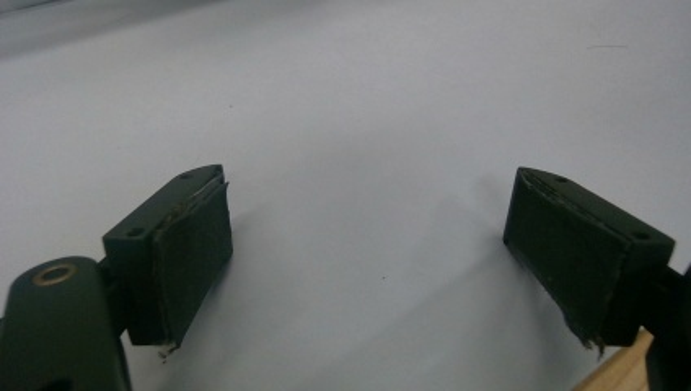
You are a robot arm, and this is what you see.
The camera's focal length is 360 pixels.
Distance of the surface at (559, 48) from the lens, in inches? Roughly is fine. Approx. 6in.
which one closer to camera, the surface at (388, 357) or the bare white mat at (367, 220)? The surface at (388, 357).
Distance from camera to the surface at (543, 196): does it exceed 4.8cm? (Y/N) Y.
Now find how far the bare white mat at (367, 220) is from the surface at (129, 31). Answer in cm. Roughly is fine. Approx. 14cm.
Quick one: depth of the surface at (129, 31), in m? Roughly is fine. Approx. 0.16m.
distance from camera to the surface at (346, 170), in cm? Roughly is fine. Approx. 12cm.
